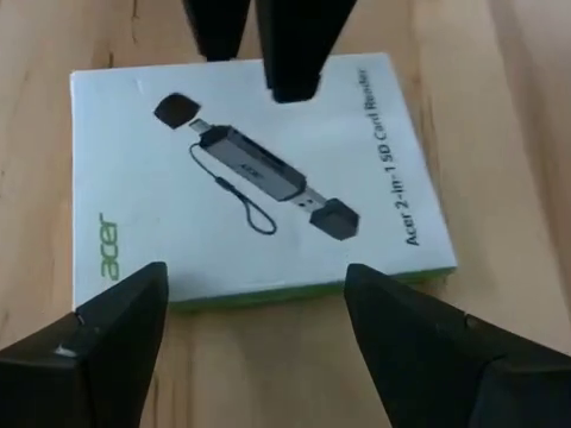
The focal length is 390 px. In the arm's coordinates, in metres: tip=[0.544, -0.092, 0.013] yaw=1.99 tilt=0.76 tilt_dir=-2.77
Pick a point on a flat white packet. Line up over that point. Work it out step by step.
Flat white packet: pixel (256, 178)
Going straight down, the gripper lands at: (263, 286)
Offset right in the picture ≈ -0.002 m
Offset up in the picture ≈ 0.034 m
Picture right, in the arm's axes = (cos(yaw), sin(yaw)) = (cos(1.99), sin(1.99)) = (-0.407, 0.913)
Picture up, in the arm's axes = (-sin(yaw), cos(yaw)) = (-0.913, -0.407)
Move = offset right × picture right + offset up × picture up = -0.002 × (-0.407, 0.913) + 0.034 × (-0.913, -0.407) = (-0.030, -0.016) m
New position = tip + move = (0.544, -0.092) + (-0.030, -0.016) = (0.514, -0.108) m
Distance to move = √((-0.030)² + (-0.016)²) = 0.034 m
Lined up to begin with (within 0.02 m)? 0.034 ≥ 0.02, so no
